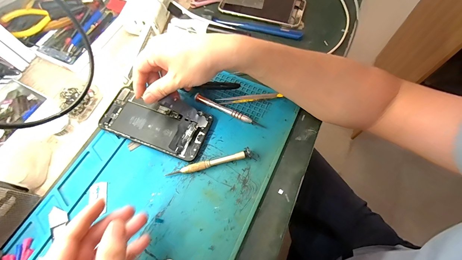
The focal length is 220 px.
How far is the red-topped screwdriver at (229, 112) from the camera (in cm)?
32.9
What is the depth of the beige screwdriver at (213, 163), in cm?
29.5
